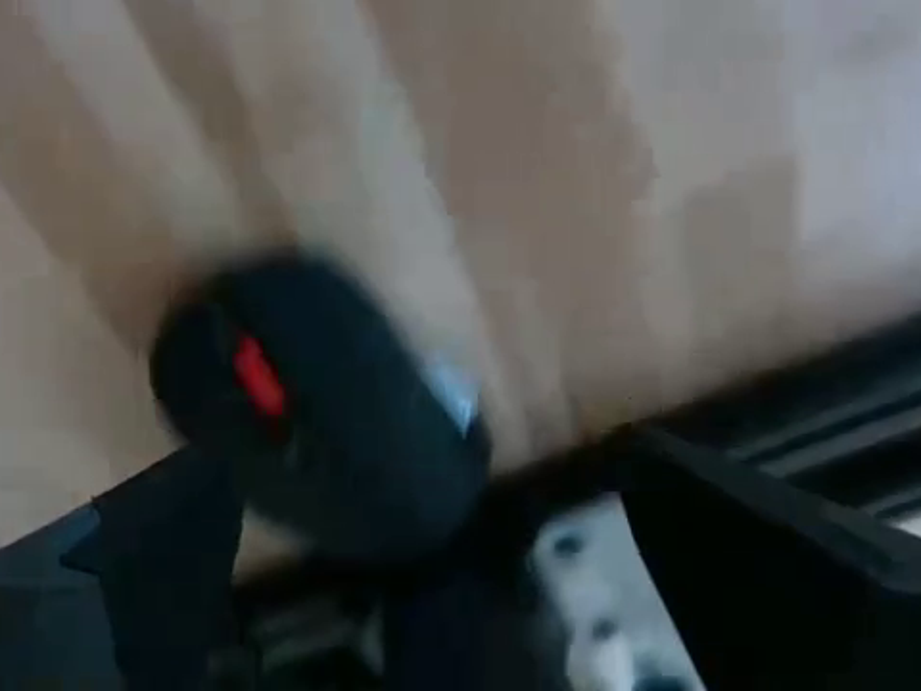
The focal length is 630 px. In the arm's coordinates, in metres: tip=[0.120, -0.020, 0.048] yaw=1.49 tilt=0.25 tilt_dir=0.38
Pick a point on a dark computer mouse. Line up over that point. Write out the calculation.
Dark computer mouse: at (290, 381)
Where the gripper would land: (404, 297)
Offset right in the image ≈ -0.028 m
Offset up in the image ≈ -0.005 m
Image right, in the arm's axes = (cos(yaw), sin(yaw)) = (cos(1.49), sin(1.49)) = (0.081, 0.997)
Image up, in the arm's axes = (-sin(yaw), cos(yaw)) = (-0.997, 0.081)
Move = offset right × image right + offset up × image up = -0.028 × (0.081, 0.997) + (-0.005) × (-0.997, 0.081) = (0.003, -0.028) m
Target = tip + move = (0.120, -0.020) + (0.003, -0.028) = (0.123, -0.048) m
Distance to move = √(0.003² + (-0.028)²) = 0.028 m
Lined up before the move (within 0.02 m)? 0.028 ≥ 0.02, so no
